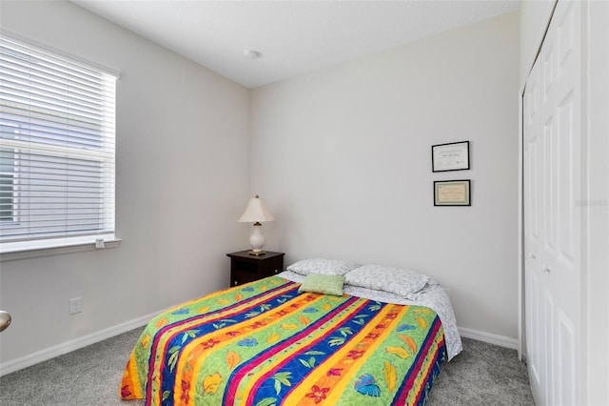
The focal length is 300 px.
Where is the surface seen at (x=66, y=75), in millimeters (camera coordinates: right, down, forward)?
(-1800, -959, 2242)

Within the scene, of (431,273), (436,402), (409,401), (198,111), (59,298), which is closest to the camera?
(409,401)

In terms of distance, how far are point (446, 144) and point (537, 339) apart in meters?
1.57

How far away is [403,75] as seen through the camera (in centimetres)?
279

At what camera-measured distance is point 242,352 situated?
4.66 feet

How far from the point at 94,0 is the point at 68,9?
218 millimetres

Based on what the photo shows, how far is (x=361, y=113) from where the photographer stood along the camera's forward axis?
9.93 ft

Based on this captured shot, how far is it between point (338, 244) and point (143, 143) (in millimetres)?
2127

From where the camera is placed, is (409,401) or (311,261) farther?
(311,261)

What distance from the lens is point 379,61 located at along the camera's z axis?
2934 mm

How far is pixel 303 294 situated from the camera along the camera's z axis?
236 centimetres

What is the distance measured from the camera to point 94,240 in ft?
7.77

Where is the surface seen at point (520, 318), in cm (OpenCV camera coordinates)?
(153, 82, 210)

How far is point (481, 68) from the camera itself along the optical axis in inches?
96.3

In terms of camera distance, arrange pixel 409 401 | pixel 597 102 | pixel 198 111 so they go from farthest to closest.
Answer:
pixel 198 111 > pixel 409 401 > pixel 597 102

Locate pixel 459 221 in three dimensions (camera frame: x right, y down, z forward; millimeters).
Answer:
(1316, 158, 2527)

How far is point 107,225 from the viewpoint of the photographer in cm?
250

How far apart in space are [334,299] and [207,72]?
275 cm

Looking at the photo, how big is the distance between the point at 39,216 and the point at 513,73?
12.1ft

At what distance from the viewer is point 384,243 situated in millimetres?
2885

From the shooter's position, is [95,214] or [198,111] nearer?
[95,214]

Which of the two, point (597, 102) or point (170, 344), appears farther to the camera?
point (170, 344)

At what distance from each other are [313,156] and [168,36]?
1780 millimetres
